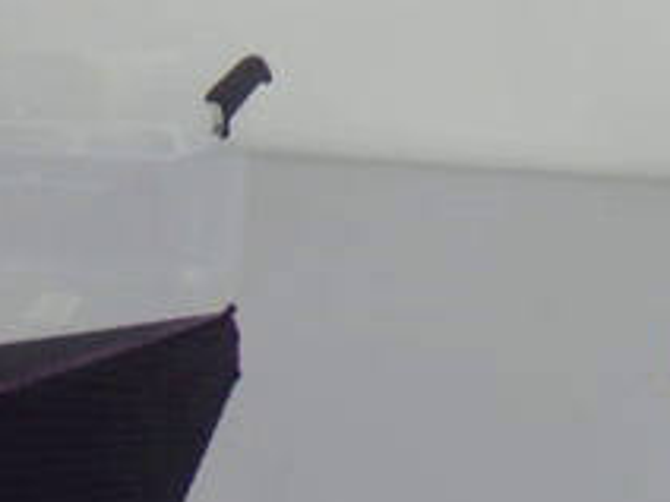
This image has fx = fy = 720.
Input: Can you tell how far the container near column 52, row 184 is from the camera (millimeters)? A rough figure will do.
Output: 388 mm.
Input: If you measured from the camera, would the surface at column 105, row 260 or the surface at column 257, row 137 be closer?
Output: The surface at column 105, row 260.
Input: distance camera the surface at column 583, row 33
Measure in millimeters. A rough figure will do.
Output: 683 mm.
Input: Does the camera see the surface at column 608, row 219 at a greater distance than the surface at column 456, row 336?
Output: Yes.
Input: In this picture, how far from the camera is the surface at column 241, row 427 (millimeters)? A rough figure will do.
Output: 422 mm.
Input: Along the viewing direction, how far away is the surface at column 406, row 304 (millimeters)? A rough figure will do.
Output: 536 mm.
